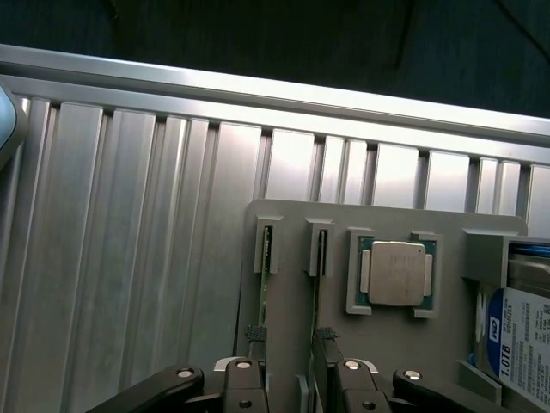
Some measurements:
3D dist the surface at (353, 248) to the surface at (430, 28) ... 122.0 centimeters
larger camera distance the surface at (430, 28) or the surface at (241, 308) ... the surface at (430, 28)
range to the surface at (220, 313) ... 24.5 centimeters
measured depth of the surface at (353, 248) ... 23.4 centimeters
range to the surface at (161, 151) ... 25.2 centimeters
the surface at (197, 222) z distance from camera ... 24.9 centimeters
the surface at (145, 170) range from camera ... 25.0 centimeters
